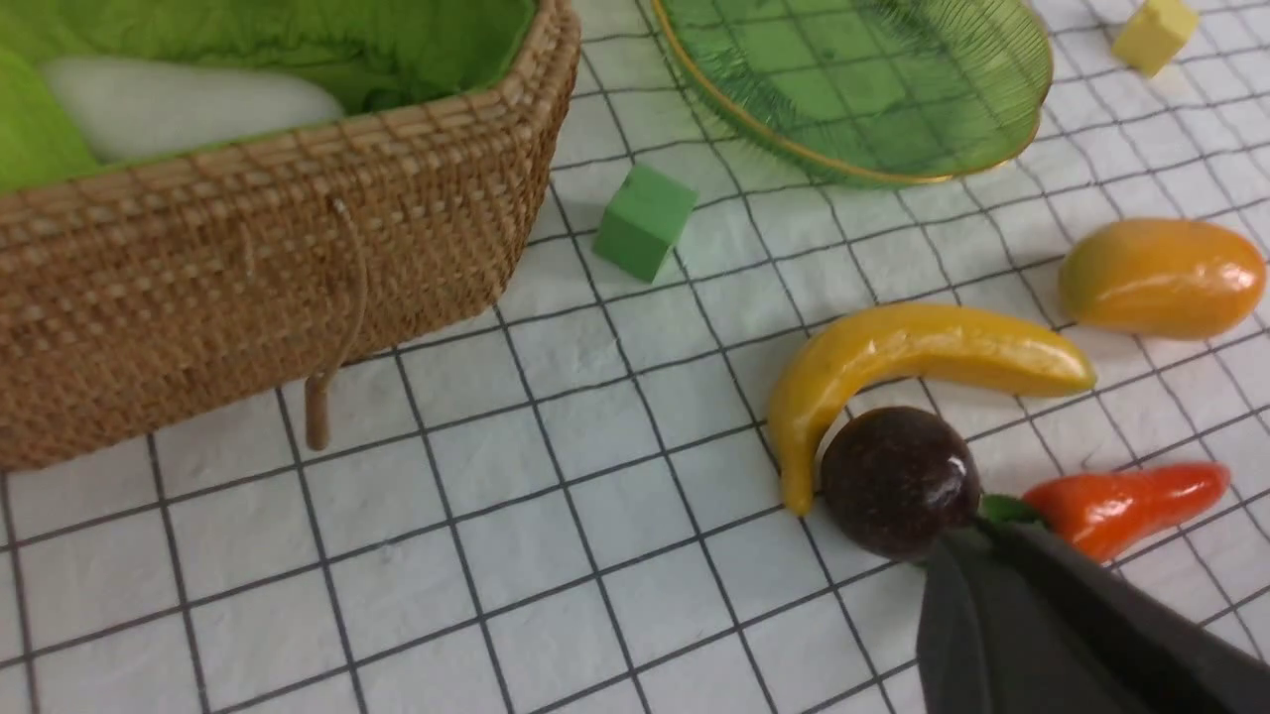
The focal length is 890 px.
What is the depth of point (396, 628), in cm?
33.4
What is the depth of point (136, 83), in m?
0.363
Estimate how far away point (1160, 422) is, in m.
0.475
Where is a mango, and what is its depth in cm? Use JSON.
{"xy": [1162, 276], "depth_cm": 44.2}
